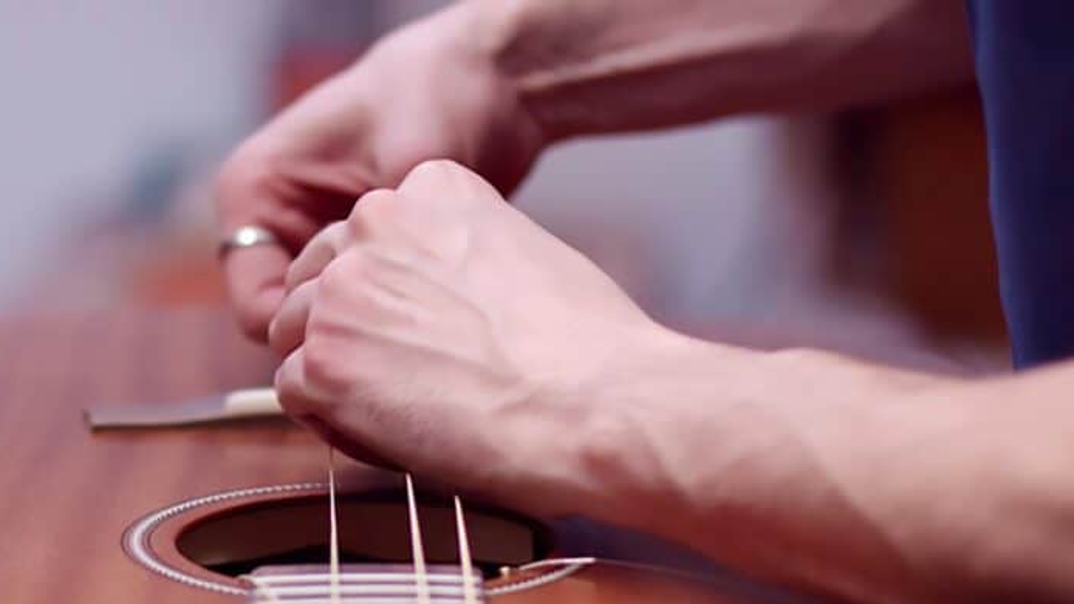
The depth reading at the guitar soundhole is 78.7 centimetres.
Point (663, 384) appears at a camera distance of 66.7 centimetres.
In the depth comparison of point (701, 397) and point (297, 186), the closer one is point (701, 397).
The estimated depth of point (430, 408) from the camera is 71.5 centimetres.
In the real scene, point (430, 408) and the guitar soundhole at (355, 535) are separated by 8.1 centimetres, point to point.
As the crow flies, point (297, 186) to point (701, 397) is 36.5 centimetres.
